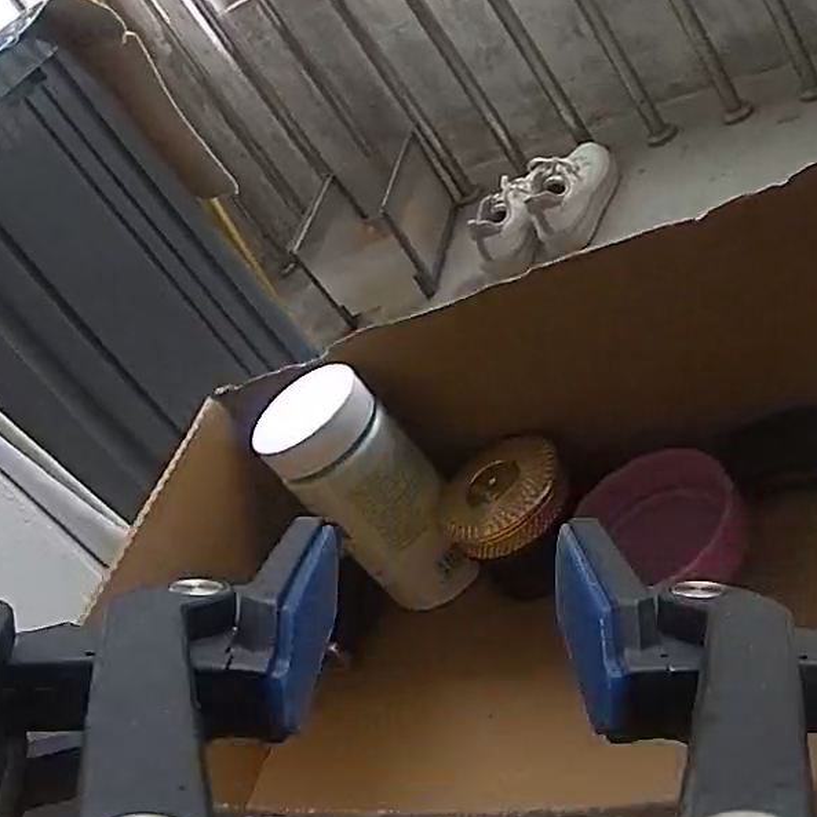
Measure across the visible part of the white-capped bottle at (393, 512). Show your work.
Physical size ≈ 11.7 cm
Endpoints: (282, 387), (462, 590)
Size in the image = √((462 − 282)² + (590 − 387)²) = 271 px
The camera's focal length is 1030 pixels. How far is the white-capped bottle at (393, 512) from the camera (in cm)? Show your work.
Depth = focal length × physical size / size in the image = 1030 × 11.7 / 271 = 44.5 cm
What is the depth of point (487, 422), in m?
0.427
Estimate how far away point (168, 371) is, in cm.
133.4
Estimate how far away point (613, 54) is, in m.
1.715
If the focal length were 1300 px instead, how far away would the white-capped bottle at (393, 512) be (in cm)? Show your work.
Depth = focal length × physical size / size in the image = 1300 × 11.7 / 271 = 56.1 cm
